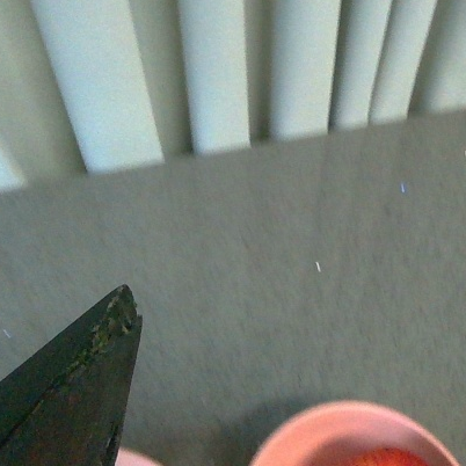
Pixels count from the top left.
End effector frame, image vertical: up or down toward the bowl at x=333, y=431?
down
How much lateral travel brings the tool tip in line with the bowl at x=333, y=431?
0.024 m to the right
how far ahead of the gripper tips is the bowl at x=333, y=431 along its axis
0.095 m
